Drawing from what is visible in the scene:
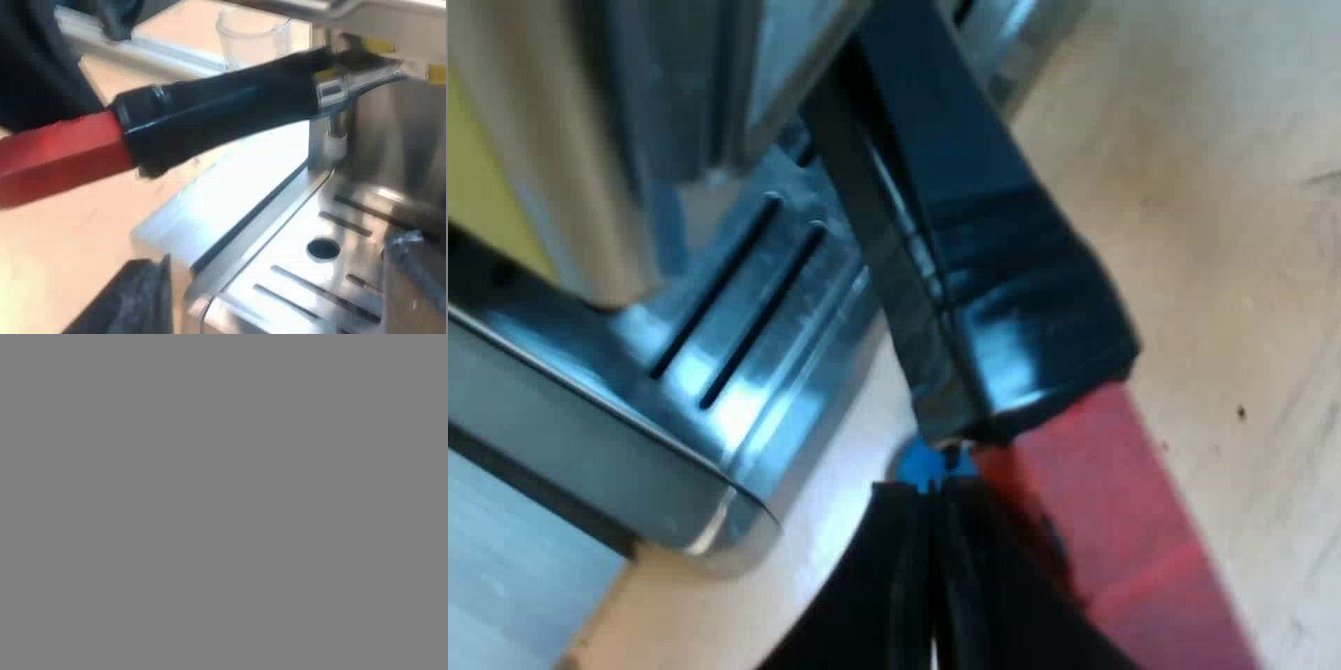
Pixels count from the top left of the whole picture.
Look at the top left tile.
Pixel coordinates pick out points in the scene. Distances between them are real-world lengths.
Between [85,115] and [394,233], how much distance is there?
19.0 centimetres

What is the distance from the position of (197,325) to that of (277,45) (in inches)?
7.86

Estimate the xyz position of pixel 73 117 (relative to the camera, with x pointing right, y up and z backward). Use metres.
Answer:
(-0.054, 0.018, -0.250)

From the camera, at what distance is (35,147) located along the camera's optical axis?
242mm

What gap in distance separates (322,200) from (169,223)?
0.302 feet

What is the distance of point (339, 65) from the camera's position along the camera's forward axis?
0.254 metres

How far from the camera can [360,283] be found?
33.9 centimetres

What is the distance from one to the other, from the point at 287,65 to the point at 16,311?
27.0 centimetres

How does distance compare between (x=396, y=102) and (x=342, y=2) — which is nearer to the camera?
(x=342, y=2)

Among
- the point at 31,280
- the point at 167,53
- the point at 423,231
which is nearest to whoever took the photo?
the point at 423,231

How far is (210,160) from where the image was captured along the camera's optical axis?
0.524 metres

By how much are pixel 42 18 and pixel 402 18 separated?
0.133 metres

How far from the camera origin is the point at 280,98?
0.252m

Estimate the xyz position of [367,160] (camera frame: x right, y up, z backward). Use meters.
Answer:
(0.083, 0.004, -0.382)

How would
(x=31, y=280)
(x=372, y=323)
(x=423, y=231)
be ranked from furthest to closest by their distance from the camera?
(x=31, y=280), (x=423, y=231), (x=372, y=323)

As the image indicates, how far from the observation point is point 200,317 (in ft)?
1.141

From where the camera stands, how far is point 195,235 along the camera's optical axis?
0.391 meters

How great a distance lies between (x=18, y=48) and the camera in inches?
9.26

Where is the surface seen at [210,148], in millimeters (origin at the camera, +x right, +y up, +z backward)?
(-5, 7, -260)

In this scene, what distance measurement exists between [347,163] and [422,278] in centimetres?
29.4

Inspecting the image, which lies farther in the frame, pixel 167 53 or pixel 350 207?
pixel 167 53

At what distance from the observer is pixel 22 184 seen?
240 millimetres

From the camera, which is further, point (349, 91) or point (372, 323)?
point (372, 323)
